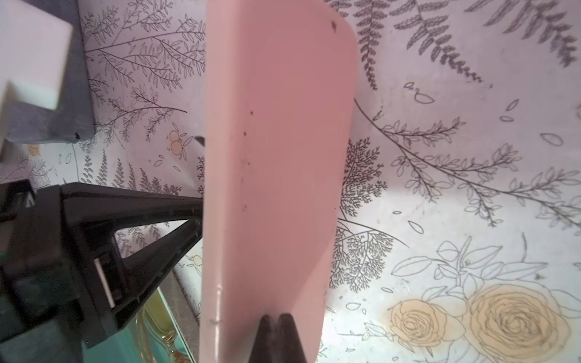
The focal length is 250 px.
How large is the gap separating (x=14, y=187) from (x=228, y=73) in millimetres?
134

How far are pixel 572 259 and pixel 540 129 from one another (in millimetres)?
57

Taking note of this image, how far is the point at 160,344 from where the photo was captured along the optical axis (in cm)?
20.2

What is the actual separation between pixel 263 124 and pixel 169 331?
0.661 feet

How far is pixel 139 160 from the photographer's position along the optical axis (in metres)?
0.19

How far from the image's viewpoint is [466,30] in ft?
0.40

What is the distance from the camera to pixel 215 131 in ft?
0.23

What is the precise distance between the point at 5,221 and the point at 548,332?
0.25 m

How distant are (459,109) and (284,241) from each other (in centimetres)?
10.4

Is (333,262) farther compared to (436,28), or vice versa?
(333,262)

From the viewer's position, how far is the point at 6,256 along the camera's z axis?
8.0cm

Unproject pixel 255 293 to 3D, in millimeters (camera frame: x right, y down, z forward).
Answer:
(-13, 37, 87)

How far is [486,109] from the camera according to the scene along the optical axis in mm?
123

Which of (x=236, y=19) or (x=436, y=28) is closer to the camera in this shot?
(x=236, y=19)

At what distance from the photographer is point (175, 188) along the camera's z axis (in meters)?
0.18

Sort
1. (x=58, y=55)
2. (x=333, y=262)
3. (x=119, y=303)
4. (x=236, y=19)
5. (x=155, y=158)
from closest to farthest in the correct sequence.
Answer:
1. (x=236, y=19)
2. (x=58, y=55)
3. (x=119, y=303)
4. (x=333, y=262)
5. (x=155, y=158)

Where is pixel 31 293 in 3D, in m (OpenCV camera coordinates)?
(-0.090, 0.036, 0.080)

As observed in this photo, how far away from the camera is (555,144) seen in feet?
0.39

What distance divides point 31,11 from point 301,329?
0.16 meters

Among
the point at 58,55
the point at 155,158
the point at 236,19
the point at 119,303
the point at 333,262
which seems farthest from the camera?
the point at 155,158

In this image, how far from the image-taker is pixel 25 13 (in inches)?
3.18

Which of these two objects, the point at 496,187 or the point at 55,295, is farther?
the point at 496,187

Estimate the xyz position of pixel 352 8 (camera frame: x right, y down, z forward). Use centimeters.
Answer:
(3.1, -8.4, 13.6)
